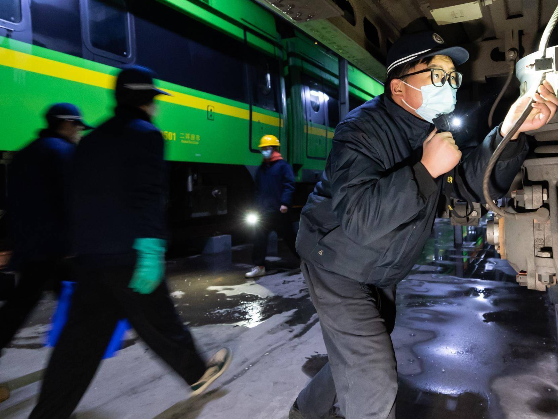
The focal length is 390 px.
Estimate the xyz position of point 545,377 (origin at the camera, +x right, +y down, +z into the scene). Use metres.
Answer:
(1.51, 0.94, 2.10)

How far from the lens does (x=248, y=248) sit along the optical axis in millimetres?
6847

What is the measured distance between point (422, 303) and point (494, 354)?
1.06 meters

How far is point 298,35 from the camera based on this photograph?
6.36 meters

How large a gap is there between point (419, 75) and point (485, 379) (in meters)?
1.74

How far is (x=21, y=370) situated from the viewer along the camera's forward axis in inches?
111

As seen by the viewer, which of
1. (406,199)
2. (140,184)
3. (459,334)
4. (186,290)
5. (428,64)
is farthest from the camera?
(186,290)

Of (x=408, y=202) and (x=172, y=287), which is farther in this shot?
(x=172, y=287)

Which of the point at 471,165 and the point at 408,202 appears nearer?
the point at 408,202

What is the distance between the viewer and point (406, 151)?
1.56 m

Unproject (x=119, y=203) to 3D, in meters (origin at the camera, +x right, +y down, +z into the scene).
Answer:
(-0.73, -0.04, 2.00)

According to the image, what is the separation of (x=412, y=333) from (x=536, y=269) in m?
1.49

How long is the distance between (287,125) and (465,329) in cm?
433

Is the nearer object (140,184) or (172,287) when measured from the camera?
(140,184)

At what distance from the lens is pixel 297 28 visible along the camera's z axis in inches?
258

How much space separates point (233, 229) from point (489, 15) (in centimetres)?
553

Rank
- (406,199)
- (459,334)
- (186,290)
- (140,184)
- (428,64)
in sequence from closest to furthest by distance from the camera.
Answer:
(406,199) < (428,64) < (140,184) < (459,334) < (186,290)

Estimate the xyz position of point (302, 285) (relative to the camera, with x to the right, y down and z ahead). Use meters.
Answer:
(0.29, 0.80, 4.29)

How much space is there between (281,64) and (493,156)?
17.5 ft

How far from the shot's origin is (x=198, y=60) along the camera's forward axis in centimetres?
486

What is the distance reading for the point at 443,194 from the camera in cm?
185

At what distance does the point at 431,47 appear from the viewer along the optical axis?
4.91 ft

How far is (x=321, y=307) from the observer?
1501mm
